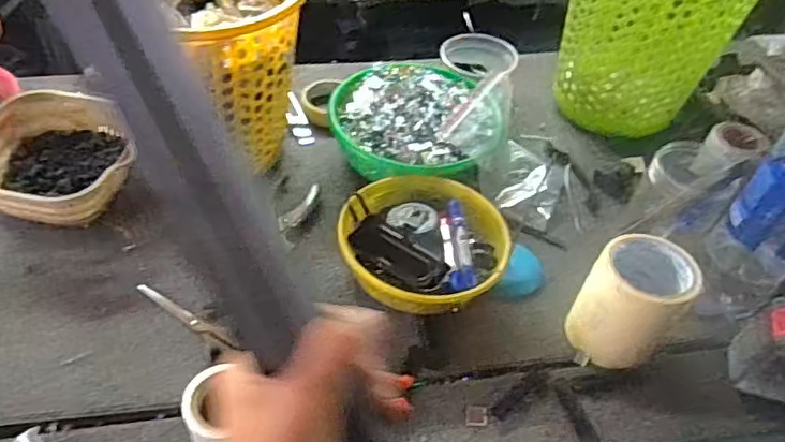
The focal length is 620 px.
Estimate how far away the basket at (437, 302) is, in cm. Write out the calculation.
Edges: (337, 244), (513, 244)
Actual size: about 20.8 cm
Size in the image = 513 - 337 = 176 px
Depth = focal length * actual size / size in the image = 620 * 20.8 / 176 = 73.3 cm
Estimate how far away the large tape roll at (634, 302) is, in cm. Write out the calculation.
Edges: (670, 241), (584, 365)
Actual size: about 16.2 cm
Size in the image = sqrt((670 - 584)^2 + (365 - 241)^2) = 151 px
Depth = focal length * actual size / size in the image = 620 * 16.2 / 151 = 66.5 cm
